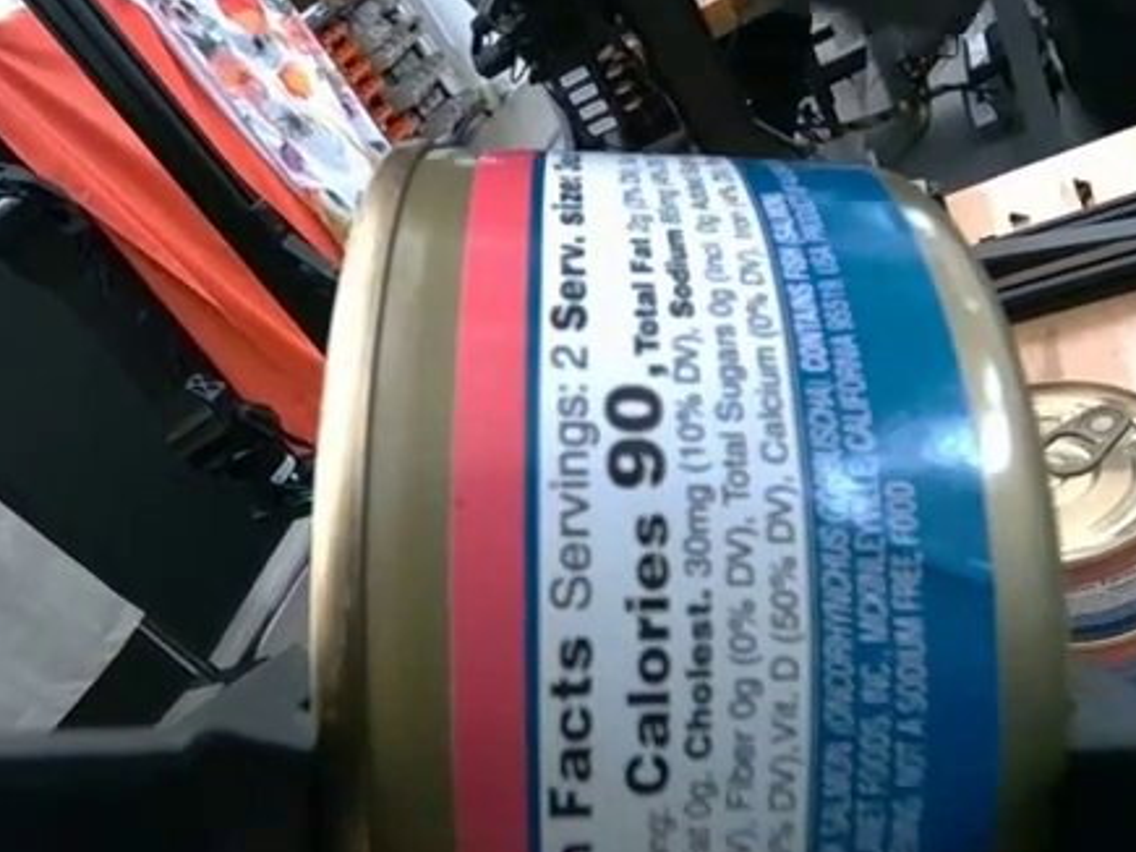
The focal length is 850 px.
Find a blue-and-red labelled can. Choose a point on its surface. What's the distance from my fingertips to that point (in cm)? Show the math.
Where the fingertips would meet: pixel (623, 563), depth ≈ 10.9 cm
Blue-and-red labelled can: pixel (690, 594), depth ≈ 6.1 cm
Ahead = object depth − fingertip depth = 6.1 − 10.9 = -4.8 cm
Right of the fingertips ≈ 0.0 cm
Down from the fingertips ≈ -0.6 cm
Total distance = √(ahead² + right² + down²) = √((-4.8)² + 0.0² + (-0.6)²) = 4.8 cm
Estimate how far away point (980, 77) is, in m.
2.018
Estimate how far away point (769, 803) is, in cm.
6.0
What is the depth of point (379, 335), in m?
0.067
